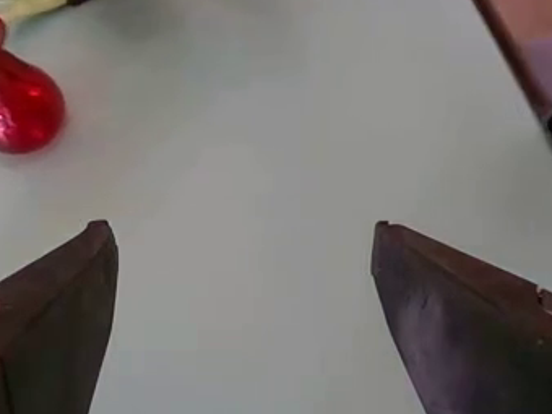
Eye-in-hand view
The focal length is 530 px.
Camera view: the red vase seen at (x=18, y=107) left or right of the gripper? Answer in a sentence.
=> With the gripper as reference, the red vase seen at (x=18, y=107) sits to the left.
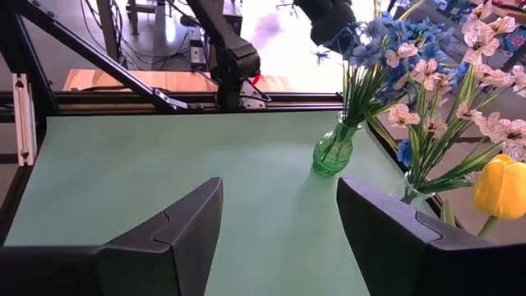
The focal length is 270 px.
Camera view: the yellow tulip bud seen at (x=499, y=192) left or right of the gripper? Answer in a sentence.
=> With the gripper as reference, the yellow tulip bud seen at (x=499, y=192) sits to the right.
